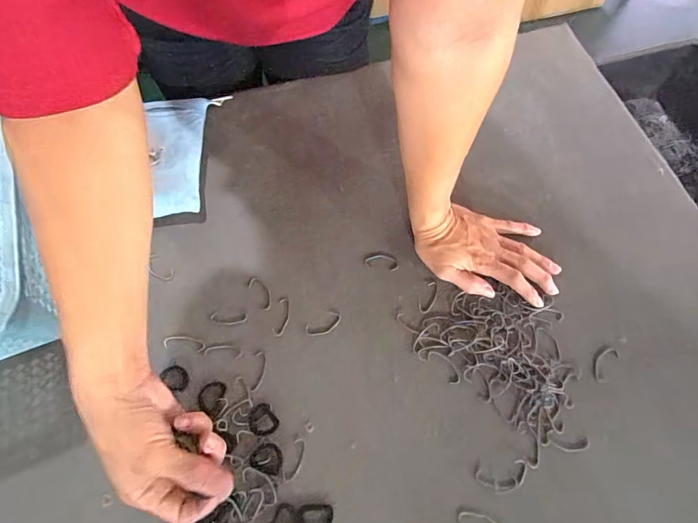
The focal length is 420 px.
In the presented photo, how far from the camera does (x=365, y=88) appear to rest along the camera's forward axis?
0.552 m

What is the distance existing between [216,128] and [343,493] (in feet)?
1.427

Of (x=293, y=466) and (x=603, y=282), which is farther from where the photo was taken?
(x=603, y=282)

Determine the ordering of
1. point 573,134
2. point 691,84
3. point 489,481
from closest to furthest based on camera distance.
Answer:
point 489,481, point 573,134, point 691,84

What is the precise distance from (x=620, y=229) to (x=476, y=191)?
16.8 cm

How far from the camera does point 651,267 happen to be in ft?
1.465

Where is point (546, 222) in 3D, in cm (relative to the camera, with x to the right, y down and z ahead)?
(22.8, -4.6, 47.2)

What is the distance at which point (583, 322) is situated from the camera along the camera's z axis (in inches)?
16.58

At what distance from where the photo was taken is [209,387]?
42.0cm

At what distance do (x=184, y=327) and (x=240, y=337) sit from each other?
61mm

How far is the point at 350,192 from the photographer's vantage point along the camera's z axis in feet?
1.622

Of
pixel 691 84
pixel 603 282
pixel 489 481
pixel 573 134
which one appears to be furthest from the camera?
pixel 691 84

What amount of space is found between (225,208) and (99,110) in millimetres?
218

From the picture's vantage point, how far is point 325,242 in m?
0.468

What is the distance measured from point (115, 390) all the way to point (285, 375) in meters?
0.155

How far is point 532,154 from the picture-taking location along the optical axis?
50.9cm

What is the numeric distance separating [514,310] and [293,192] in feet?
0.927

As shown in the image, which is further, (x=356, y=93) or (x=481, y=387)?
(x=356, y=93)

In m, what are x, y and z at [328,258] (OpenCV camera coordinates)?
(-0.022, -0.004, 0.460)

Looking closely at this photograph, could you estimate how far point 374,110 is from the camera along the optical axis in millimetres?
537

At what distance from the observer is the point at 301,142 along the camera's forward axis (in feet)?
1.737

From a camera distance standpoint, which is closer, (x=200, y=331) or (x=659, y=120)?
(x=200, y=331)

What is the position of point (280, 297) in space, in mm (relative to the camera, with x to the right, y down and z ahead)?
(-72, 37, 449)
